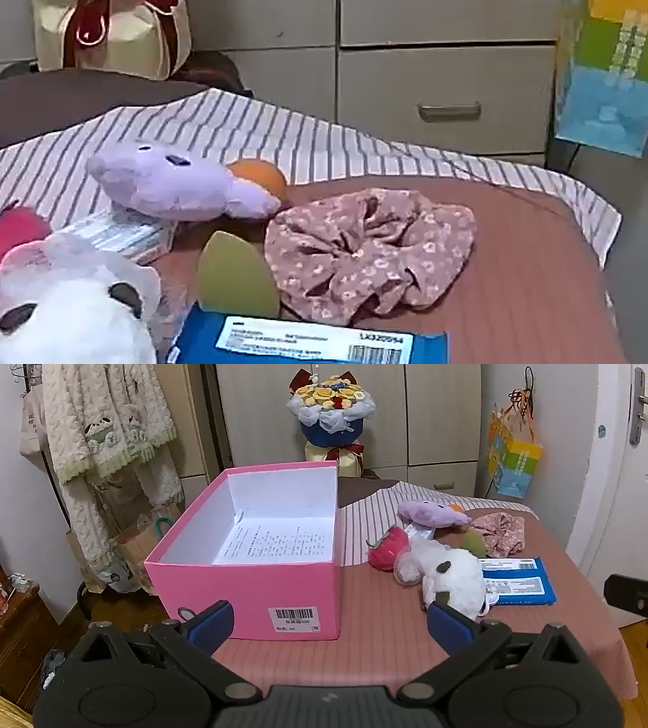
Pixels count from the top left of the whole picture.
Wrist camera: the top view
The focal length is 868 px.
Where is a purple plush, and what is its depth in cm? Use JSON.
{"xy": [164, 179], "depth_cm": 47.7}
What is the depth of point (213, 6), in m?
1.236
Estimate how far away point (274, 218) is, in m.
0.497
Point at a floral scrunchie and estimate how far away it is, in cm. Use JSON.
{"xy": [369, 248], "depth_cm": 44.8}
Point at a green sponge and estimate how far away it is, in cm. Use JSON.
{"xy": [233, 277], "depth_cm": 43.6}
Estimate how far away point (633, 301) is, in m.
1.016
